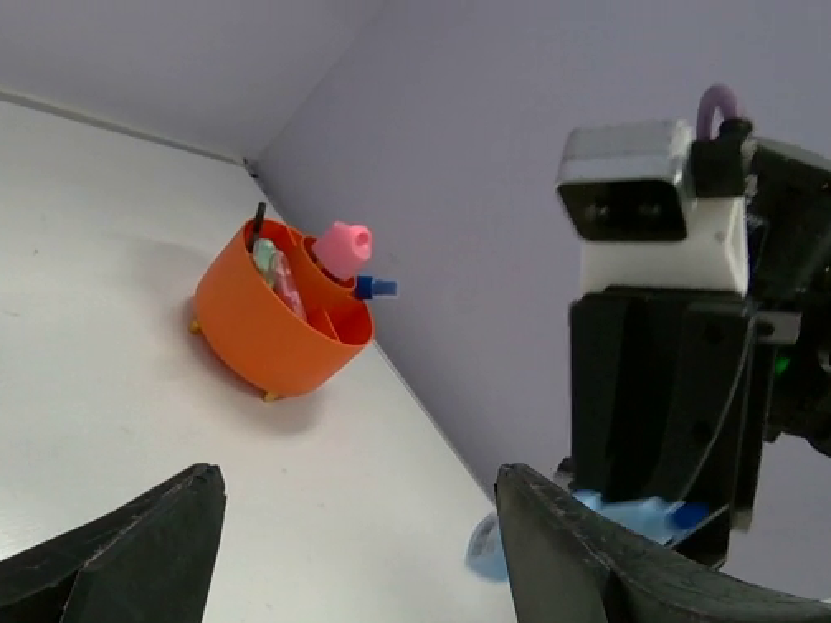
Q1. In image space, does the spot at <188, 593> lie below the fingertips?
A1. yes

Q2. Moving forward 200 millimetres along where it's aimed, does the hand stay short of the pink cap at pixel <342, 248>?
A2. yes

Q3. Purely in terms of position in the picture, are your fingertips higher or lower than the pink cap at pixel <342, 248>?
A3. lower

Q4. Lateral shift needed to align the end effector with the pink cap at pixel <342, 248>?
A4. left: 26 millimetres

